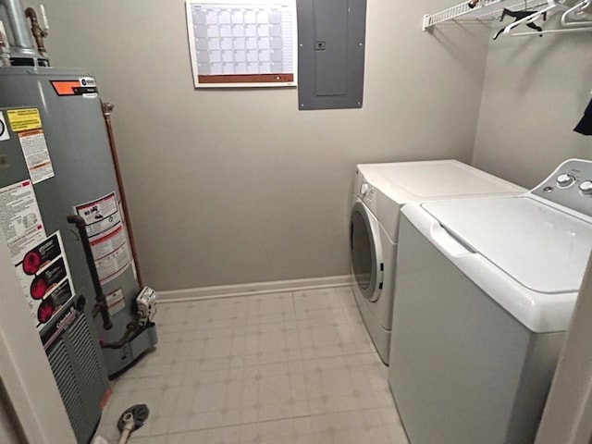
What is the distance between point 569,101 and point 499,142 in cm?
47

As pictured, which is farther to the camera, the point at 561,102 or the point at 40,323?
the point at 561,102

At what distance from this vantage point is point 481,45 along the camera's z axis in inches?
75.0

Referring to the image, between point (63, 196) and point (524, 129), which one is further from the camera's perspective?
point (524, 129)

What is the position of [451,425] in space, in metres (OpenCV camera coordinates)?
(0.43, 0.57, 0.95)

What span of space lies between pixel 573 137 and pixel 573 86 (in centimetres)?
20

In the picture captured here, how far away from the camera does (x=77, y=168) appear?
136cm

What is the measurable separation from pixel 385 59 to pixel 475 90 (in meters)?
0.58

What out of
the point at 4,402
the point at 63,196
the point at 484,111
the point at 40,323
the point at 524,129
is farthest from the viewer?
the point at 484,111

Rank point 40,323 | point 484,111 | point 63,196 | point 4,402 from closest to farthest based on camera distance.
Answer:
point 4,402
point 40,323
point 63,196
point 484,111

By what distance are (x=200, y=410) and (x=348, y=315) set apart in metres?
0.97

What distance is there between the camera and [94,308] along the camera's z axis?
146cm

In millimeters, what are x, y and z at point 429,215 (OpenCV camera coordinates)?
(427, -19, 1087)

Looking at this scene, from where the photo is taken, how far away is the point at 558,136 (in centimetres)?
146

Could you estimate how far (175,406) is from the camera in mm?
1539

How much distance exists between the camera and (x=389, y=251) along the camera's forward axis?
4.81 feet

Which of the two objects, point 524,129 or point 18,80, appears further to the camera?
point 524,129

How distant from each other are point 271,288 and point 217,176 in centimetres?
84

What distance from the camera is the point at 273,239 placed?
2219 millimetres

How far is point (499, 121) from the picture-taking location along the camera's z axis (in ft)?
6.06

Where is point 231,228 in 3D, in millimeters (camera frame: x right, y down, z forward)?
(-407, 38, 2154)

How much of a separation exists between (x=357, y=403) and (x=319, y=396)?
172 mm

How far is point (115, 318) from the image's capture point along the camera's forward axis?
1637 mm
